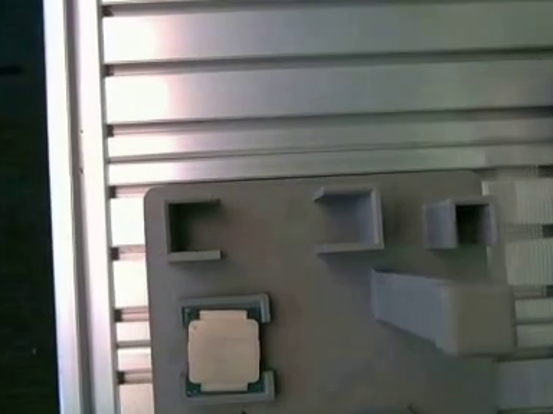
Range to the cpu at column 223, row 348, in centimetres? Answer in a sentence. The cpu at column 223, row 348 sits about 34.0 centimeters away.
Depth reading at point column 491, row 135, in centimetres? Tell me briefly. 38.8 centimeters or so.
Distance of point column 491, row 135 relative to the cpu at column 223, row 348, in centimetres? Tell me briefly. 22.3 centimeters or so.
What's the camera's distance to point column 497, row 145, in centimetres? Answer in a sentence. I'd estimate 38.8 centimeters.
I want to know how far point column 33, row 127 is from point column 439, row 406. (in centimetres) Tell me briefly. Just about 104.8 centimeters.
